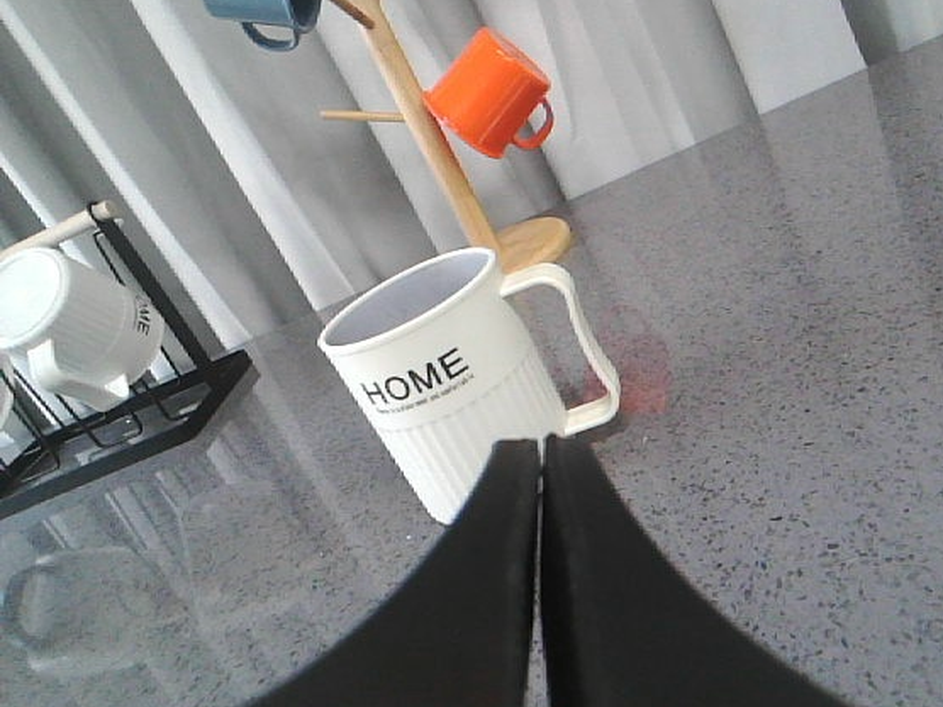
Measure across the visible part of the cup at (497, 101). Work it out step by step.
Real size ≈ 7.5 cm
Edge pixels: (465, 140), (532, 61)
Size in pixels = √((532 − 465)² + (140 − 61)²) = 104 px
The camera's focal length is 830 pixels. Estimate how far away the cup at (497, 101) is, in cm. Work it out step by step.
Distance = focal length × real size ÷ size in pixels = 830 × 7.5 ÷ 104 = 59.9 cm
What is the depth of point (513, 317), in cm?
34.5
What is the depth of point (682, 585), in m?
0.077
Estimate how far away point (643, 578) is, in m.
0.077
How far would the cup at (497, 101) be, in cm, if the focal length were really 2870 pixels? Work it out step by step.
Distance = focal length × real size ÷ size in pixels = 2870 × 7.5 ÷ 104 = 207.0 cm
